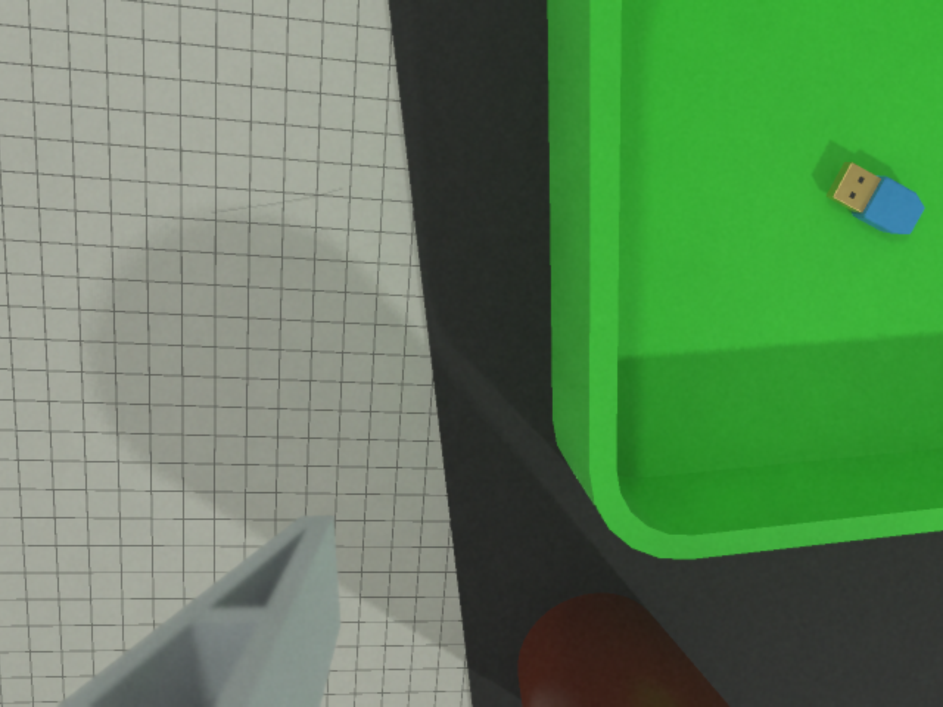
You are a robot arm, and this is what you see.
gripper to pixel 143,299: go left or go right?
left

gripper to the tray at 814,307: go left or go right?
right

gripper to the plug: go left or go right?
right

How far forward is pixel 143,299, measured from the fingertips along where the gripper points in centimeters? Just the number.
14.0

